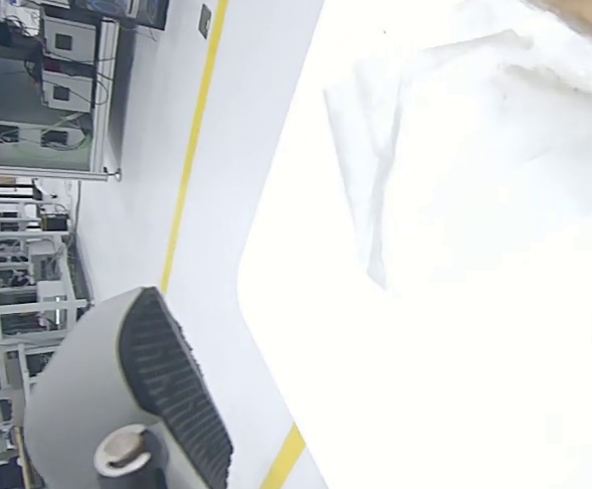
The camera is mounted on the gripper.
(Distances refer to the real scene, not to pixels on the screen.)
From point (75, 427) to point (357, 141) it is 0.35 metres.
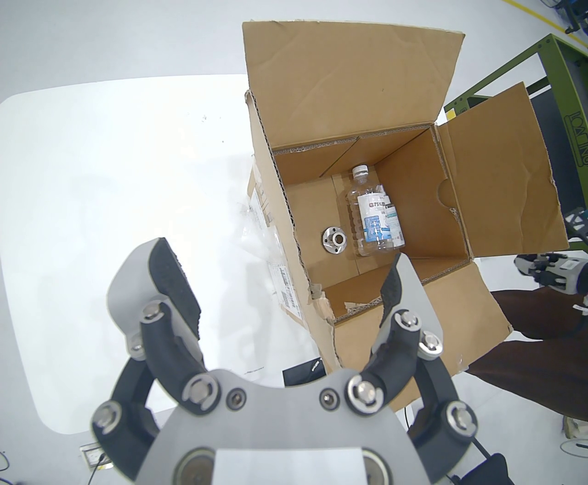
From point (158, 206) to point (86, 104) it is 0.23 metres.
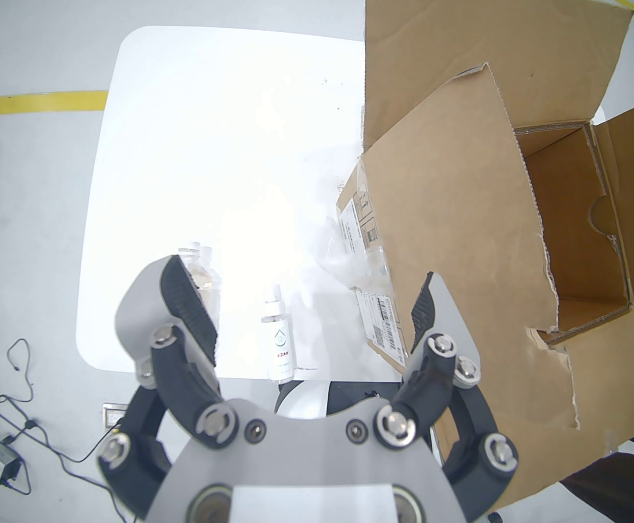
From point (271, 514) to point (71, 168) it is 1.42 metres.
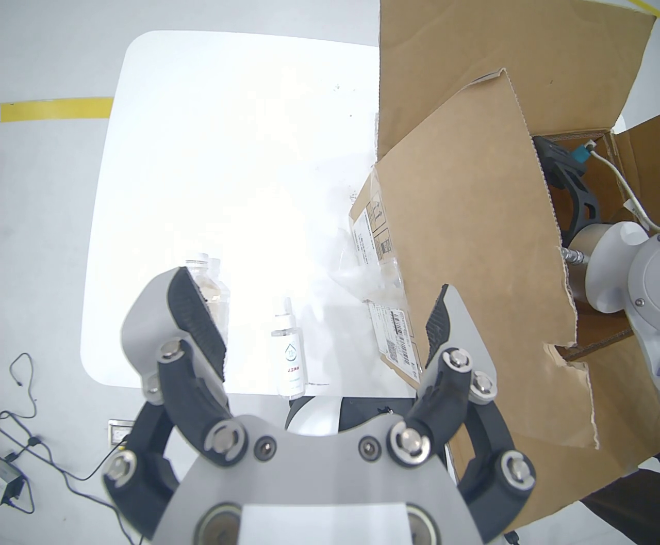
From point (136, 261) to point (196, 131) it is 0.23 metres.
